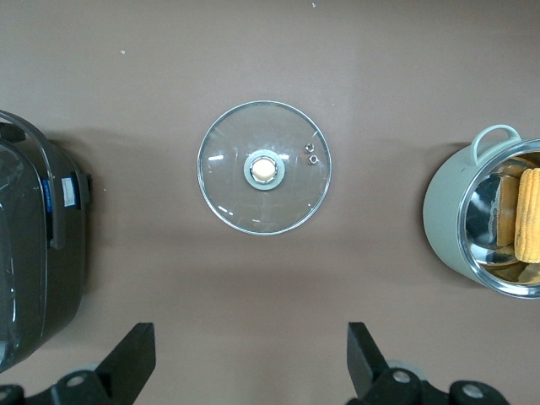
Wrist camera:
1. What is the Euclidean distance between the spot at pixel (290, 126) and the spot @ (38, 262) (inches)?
17.2 inches
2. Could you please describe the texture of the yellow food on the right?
Bumpy rows of kernels
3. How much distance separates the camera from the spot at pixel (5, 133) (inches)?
17.3 inches
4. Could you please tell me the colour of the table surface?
The table surface is a greyish beige.
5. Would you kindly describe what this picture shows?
A clear round lid lies on a plain surface between a dark, glossy object with a handle on the left and a pale green pot holding corn on the right, with two black gripper fingers at the bottom.
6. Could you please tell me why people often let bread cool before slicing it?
Cooling lets the crumb set, so the bread slices cleanly instead of turning gummy.
